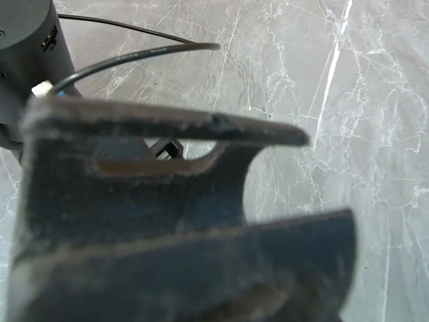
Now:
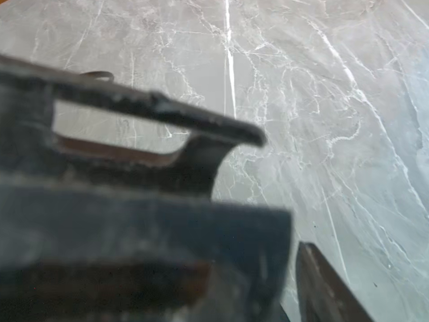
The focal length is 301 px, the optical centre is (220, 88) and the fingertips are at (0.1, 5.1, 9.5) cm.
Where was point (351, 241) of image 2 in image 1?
[401, 304]
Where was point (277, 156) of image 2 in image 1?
[351, 177]
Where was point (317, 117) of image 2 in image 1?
[413, 156]
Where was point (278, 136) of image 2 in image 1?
[359, 156]
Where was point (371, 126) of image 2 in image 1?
out of view
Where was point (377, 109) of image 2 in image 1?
out of view
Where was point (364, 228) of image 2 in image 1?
[423, 300]
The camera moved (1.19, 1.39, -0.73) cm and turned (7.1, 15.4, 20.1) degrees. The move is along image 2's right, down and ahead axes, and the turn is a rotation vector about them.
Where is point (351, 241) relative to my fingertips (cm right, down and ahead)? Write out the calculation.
Match in image 1: (401, 304)
Lens distortion: small, but non-square pixels can throw off triangulation
Estimated depth ≈ 22.3 cm
Right of the camera ≈ 9.7 cm
Down from the camera ≈ 10.5 cm
From the fingertips = (right, down, depth) − fingertips = (9.7, 10.5, 22.3) − (0.1, 5.1, 9.5) = (9.6, 5.4, 12.8) cm
Would the fingertips close on that exact spot? no
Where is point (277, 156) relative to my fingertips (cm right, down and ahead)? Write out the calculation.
Match in image 1: (351, 177)
Lens distortion: small
With the camera's turn undone = (351, 177) rotated by (-7.1, -15.4, -20.1) degrees = (294, 174)
Parallax in y = 174 − 156 = 18 px
Pixels from centre = 174 − 88 = 86 px
Depth = (focal length × move down − pixels from centre × move ahead) / parallax = (301 × 1.39 − 86 × (-0.73)) / 18 = (418.39 − (-62.78)) / 18 = 481.17 / 18 = 26.7 cm
Right of the camera ≈ 5.1 cm
Down from the camera ≈ 5.6 cm
From the fingertips = (right, down, depth) − fingertips = (5.1, 5.6, 26.7) − (0.1, 5.1, 9.5) = (5.0, 0.5, 17.2) cm
Would the fingertips close on that exact spot? no
